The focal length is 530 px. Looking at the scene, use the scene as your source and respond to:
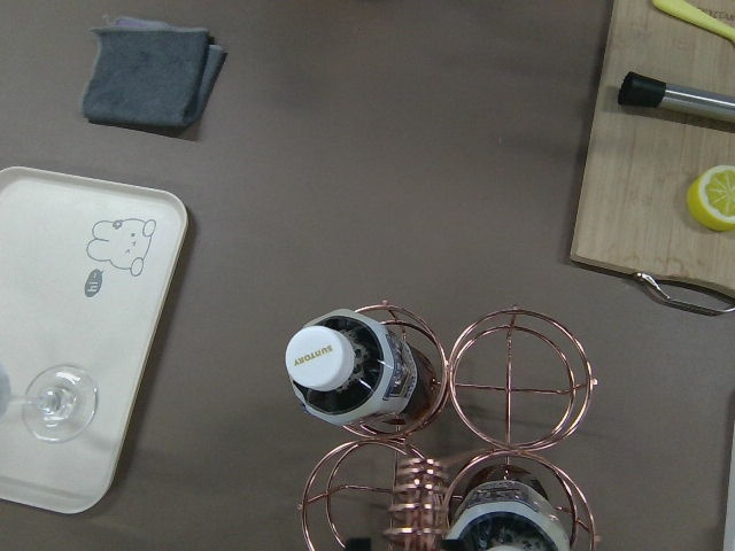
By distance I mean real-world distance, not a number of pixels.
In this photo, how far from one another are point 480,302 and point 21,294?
451mm

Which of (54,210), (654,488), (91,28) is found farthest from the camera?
(91,28)

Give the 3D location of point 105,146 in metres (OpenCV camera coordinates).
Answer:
(-0.280, -0.141, 0.568)

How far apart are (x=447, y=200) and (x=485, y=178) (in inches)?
1.81

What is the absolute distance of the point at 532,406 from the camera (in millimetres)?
486

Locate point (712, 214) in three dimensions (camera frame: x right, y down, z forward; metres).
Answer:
(0.322, -0.060, 0.497)

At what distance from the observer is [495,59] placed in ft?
1.91

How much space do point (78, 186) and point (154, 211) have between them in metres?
0.09

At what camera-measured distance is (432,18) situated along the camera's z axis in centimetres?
59.7

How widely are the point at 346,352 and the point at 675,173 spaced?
42.0 centimetres

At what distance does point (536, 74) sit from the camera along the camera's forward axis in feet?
1.89

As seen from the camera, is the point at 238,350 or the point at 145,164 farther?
the point at 145,164

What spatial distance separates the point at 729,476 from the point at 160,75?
26.71 inches

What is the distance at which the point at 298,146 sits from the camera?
56.2 cm

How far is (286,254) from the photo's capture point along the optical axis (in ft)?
1.74

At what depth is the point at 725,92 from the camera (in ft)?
1.83

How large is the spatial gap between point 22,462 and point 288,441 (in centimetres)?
24.4

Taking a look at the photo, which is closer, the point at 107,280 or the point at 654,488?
the point at 654,488

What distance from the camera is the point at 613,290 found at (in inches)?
20.15

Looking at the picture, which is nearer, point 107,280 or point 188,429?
point 188,429

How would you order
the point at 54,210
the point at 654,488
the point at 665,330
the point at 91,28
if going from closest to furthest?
1. the point at 654,488
2. the point at 665,330
3. the point at 54,210
4. the point at 91,28

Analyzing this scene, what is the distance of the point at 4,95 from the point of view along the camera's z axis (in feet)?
1.93

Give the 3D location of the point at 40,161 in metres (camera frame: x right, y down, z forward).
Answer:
(-0.348, -0.125, 0.566)
